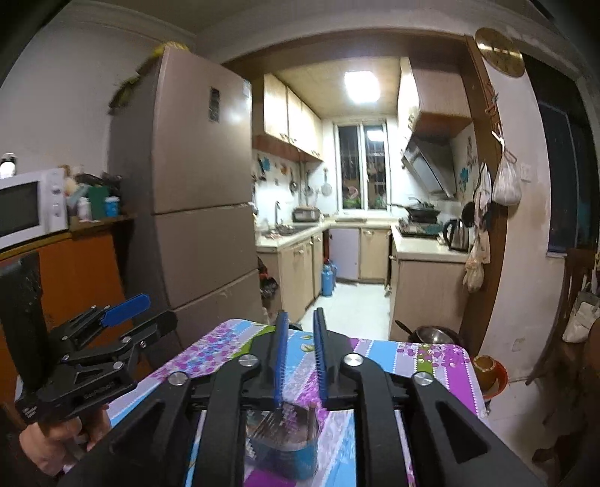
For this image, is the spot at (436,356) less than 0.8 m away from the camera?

yes

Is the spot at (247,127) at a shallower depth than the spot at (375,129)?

yes

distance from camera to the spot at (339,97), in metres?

2.22 m

